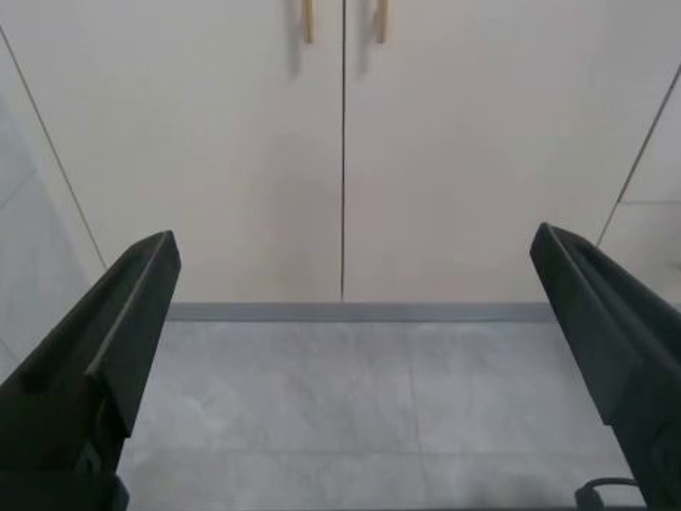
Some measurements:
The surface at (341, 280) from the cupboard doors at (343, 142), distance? Approx. 27.5 centimetres.
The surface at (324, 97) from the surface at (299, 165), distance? Approx. 10.9 centimetres.
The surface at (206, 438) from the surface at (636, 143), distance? Approx. 81.4 centimetres.
